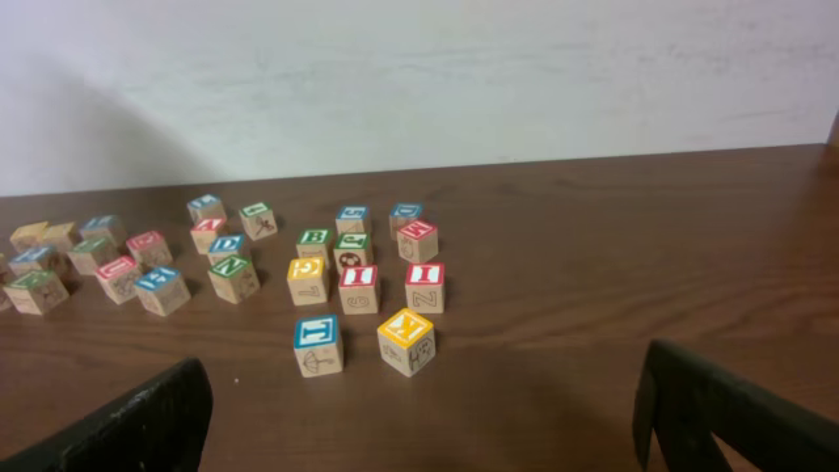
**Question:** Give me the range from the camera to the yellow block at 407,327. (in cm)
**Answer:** 30.4 centimetres

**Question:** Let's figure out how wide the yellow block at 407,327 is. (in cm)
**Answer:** 2.7 centimetres

